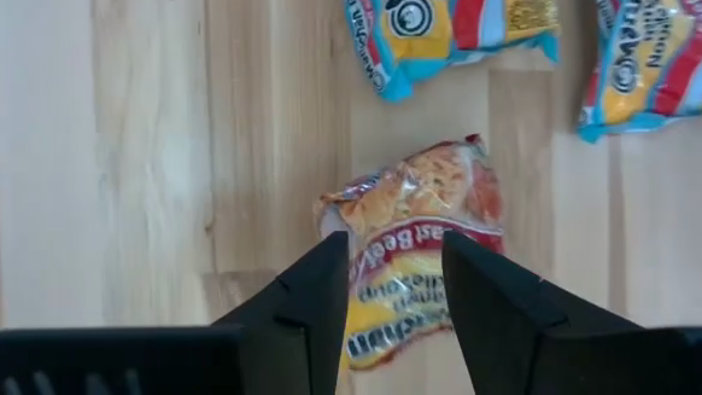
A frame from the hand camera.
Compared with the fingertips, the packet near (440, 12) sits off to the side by 1.2 in right.
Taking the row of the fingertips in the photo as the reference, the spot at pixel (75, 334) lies below it.
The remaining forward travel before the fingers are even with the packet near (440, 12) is 4.5 in.
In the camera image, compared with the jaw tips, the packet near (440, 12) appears higher.
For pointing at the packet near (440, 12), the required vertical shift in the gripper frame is up.
